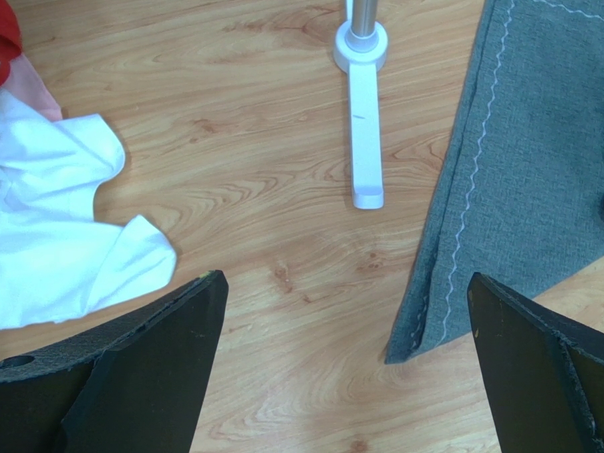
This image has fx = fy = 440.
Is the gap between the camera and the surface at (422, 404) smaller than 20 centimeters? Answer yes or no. no
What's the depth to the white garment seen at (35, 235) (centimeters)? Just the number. 39.9
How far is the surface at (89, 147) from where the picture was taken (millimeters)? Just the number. 448
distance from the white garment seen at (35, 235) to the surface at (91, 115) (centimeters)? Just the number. 13.4
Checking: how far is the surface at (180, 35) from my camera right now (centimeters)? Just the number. 49.8
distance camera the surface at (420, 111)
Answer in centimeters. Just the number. 46.5
